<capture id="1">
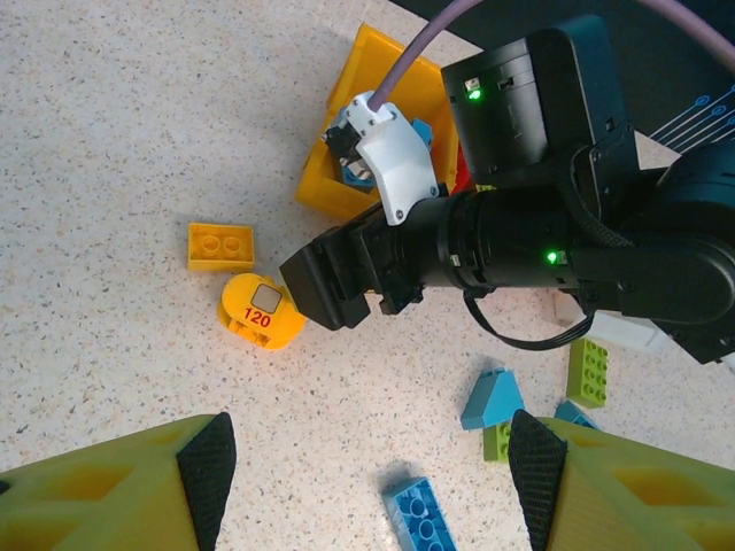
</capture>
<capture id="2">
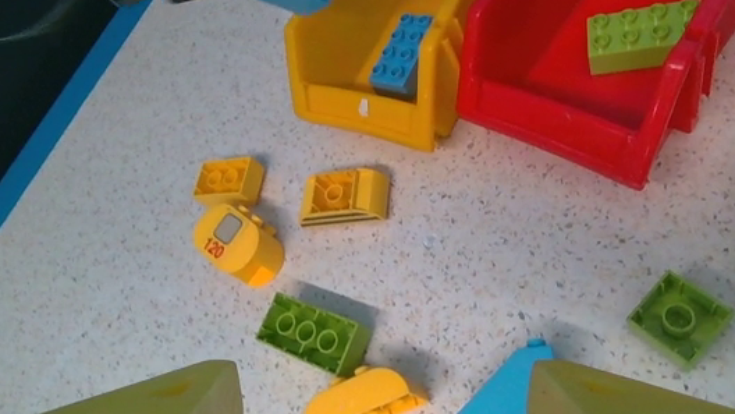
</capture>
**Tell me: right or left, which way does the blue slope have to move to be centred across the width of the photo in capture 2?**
left

